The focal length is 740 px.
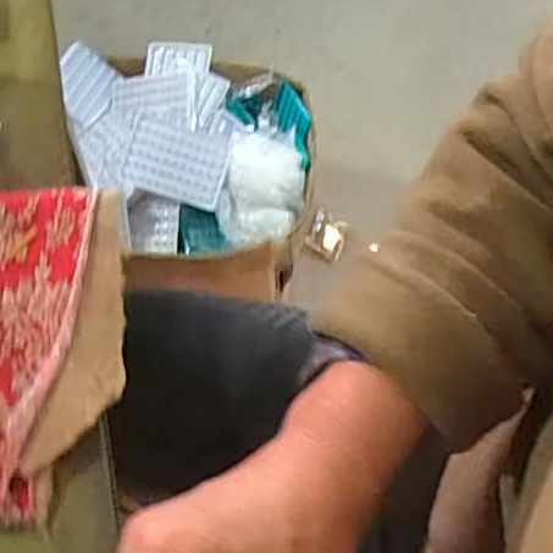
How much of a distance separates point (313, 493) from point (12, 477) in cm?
15.0

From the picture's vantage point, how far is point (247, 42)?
1500mm

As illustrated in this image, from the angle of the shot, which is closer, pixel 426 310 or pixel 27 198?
pixel 426 310

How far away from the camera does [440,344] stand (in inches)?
12.15

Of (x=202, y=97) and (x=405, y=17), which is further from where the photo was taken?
(x=405, y=17)

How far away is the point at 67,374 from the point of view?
36.8cm

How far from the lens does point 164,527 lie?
10.39 inches

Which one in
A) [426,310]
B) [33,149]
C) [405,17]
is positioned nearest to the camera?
[426,310]

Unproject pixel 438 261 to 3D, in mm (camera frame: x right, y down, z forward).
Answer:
(67, -7, 319)

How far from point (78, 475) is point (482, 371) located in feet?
0.64

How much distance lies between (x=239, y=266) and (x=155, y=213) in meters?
0.13

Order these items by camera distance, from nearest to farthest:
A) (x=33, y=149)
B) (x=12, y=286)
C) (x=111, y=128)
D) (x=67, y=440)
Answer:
(x=67, y=440)
(x=12, y=286)
(x=33, y=149)
(x=111, y=128)

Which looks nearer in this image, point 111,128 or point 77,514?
point 77,514

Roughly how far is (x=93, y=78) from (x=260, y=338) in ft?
2.13

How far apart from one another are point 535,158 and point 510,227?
3.3 cm

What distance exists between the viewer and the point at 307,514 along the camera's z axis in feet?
0.92

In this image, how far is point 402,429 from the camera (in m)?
0.31

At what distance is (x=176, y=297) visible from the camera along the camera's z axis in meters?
0.47

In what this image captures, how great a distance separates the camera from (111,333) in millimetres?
381

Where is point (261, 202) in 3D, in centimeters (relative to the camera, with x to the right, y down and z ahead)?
(-1.9, -9.4, 92.2)

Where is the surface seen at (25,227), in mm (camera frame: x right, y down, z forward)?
(-141, -27, 405)

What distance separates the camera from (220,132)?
0.94 m

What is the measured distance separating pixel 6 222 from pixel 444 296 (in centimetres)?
24.0
